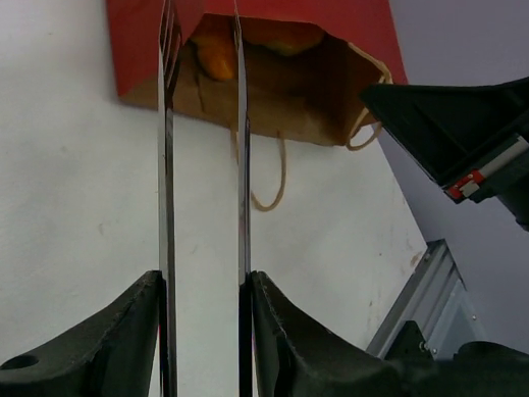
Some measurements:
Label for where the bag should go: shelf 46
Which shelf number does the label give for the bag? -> The label gives shelf 46.
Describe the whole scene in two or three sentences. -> A red bag with a tan inside and cord handles lies open on a pale surface, with orange and yellowish things inside it. Dark gripper parts reach in from the bottom of the view, and two long thin strips run up the middle. Another dark object with a small red and white part is on the right, near a metal edge.
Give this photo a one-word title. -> Bag
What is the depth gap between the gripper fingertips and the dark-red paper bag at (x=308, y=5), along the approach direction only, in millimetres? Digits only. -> 237
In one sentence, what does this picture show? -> It shows a gripper's view of an open red bag with cord handles on a pale surface.
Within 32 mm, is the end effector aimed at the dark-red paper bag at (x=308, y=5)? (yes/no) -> no
